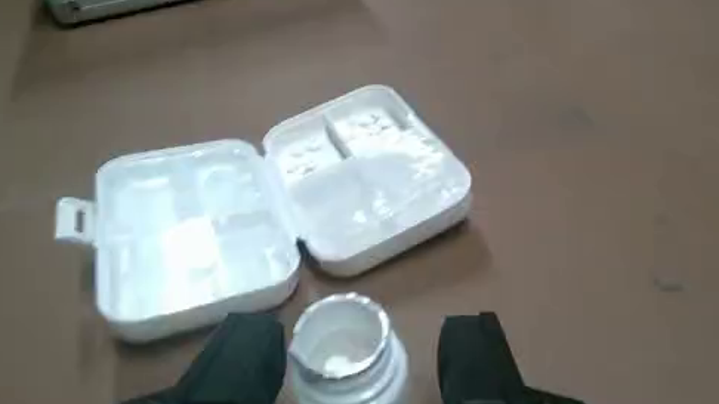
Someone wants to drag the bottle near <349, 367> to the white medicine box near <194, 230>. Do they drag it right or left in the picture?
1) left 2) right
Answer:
1) left
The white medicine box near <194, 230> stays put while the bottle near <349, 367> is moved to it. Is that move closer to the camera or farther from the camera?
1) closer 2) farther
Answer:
2) farther
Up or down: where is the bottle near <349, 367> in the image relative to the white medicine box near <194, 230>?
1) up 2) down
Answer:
2) down
